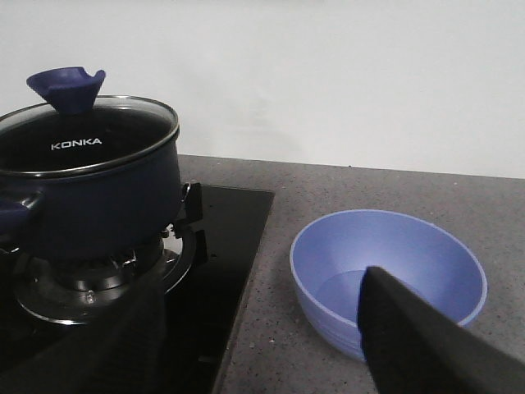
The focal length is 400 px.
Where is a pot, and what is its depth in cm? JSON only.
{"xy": [90, 178], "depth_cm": 29.6}
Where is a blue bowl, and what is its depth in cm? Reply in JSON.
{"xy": [334, 249], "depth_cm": 38.5}
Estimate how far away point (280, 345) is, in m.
0.34
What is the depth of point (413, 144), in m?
0.59
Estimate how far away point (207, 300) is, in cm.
37.9
